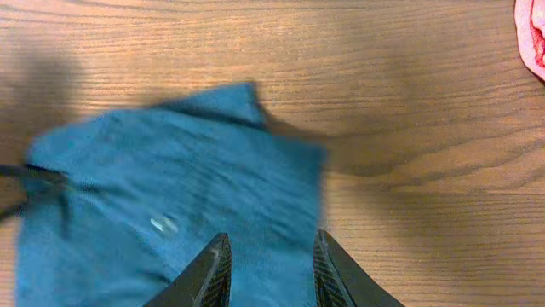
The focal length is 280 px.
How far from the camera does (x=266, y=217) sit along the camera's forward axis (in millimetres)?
247

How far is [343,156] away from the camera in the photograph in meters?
0.252

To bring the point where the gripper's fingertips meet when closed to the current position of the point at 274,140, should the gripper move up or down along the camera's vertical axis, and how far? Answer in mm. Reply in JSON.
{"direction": "up", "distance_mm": 46}

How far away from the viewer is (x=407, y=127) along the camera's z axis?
0.826 feet

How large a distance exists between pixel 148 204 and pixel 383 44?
0.279m

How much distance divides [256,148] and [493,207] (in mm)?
207

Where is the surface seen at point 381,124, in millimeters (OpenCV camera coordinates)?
(103, -25, 255)

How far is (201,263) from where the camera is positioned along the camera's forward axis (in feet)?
0.228

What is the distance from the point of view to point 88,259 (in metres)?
0.256

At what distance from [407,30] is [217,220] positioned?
0.263 m

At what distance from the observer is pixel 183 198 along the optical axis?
260mm

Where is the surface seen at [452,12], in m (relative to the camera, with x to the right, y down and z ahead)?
(0.183, -0.140, 0.275)

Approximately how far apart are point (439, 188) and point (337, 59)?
153mm

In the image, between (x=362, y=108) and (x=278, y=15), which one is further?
(x=278, y=15)

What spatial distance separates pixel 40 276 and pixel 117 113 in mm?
170

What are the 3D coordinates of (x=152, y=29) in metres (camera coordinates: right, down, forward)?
(-0.134, -0.141, 0.315)

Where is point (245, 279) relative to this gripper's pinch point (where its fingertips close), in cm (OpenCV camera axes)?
(-2.1, 7.4, 14.1)

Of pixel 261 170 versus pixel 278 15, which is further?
pixel 278 15

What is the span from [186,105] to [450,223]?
26.5 centimetres

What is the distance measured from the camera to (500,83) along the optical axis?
25.1 centimetres

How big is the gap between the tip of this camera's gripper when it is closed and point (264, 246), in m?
0.154

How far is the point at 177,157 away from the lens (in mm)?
271

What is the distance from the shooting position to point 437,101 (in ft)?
0.835

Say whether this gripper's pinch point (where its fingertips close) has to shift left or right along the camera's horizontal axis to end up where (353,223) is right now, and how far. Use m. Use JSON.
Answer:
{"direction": "right", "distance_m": 0.072}
